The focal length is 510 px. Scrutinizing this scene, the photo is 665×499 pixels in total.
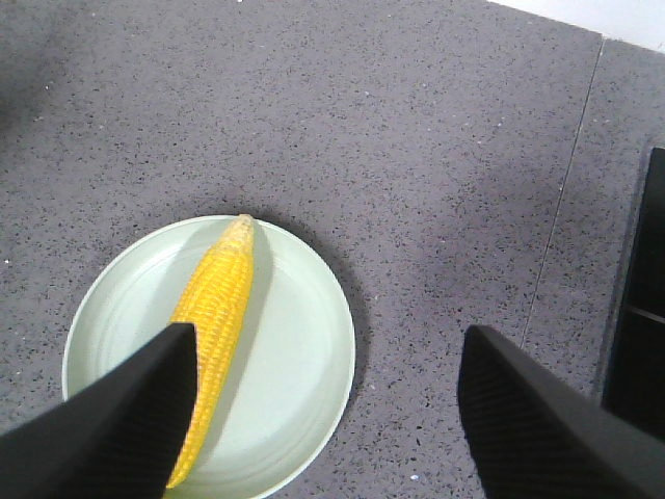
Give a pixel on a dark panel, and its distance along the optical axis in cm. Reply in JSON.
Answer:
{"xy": [639, 301], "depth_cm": 38.1}

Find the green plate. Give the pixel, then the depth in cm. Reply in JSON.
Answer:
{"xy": [302, 344], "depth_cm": 36.5}

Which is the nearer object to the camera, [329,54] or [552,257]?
[552,257]

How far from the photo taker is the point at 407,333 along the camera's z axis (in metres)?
0.38

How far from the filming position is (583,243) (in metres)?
0.40

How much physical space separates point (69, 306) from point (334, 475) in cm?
23.1

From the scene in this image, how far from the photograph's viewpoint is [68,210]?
421 mm

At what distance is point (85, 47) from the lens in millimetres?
495

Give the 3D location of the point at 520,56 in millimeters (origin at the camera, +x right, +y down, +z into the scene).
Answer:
(174, -165, 476)

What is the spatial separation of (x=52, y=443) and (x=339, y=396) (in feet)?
0.94

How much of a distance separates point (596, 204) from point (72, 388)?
410mm

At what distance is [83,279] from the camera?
15.68 inches

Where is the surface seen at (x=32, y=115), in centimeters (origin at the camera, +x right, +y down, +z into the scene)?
(-26.9, -10.7, 46.3)

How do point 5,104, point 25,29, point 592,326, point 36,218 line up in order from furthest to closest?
1. point 25,29
2. point 5,104
3. point 36,218
4. point 592,326

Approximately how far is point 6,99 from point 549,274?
49.4 cm

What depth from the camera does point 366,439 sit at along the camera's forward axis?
34.5cm

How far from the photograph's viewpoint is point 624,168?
1.407ft

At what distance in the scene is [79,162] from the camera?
1.445ft

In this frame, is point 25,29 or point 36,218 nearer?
point 36,218
